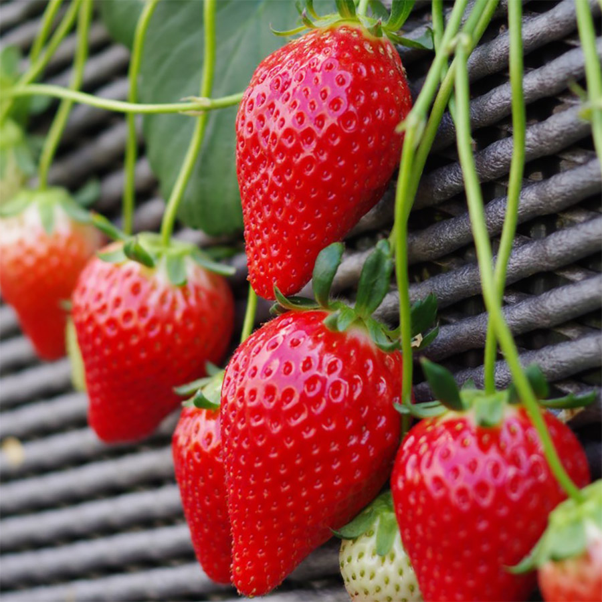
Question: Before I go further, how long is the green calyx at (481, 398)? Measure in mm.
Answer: 33

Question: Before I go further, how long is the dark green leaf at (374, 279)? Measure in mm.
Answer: 14

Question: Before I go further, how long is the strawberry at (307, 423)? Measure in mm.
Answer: 66

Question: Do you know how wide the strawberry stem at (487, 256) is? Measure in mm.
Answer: 2

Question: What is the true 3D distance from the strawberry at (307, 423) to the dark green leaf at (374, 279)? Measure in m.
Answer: 0.03

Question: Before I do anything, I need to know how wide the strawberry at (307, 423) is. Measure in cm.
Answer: 3

